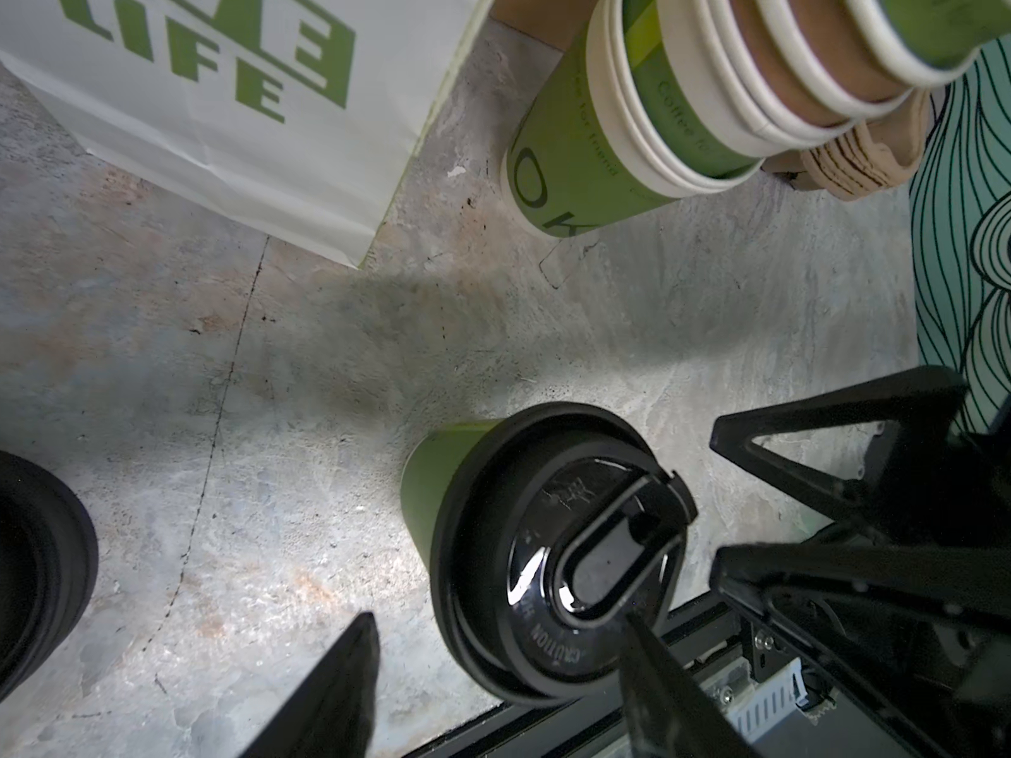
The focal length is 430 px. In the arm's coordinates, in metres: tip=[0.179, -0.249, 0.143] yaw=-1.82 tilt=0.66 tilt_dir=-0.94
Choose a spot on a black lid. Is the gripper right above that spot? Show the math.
Black lid: at (563, 530)
Where the gripper would land: (458, 583)
Offset right in the image ≈ 0.026 m
Offset up in the image ≈ 0.014 m
Image right, in the arm's axes = (cos(yaw), sin(yaw)) = (cos(-1.82), sin(-1.82)) = (-0.247, -0.969)
Image up, in the arm's axes = (-sin(yaw), cos(yaw)) = (0.969, -0.247)
Move = offset right × image right + offset up × image up = 0.026 × (-0.247, -0.969) + 0.014 × (0.969, -0.247) = (0.007, -0.029) m
Target = tip + move = (0.179, -0.249) + (0.007, -0.029) = (0.186, -0.278) m
Distance to move = √(0.007² + (-0.029)²) = 0.030 m
Lined up (within 0.02 m)? 0.030 ≥ 0.02, so no
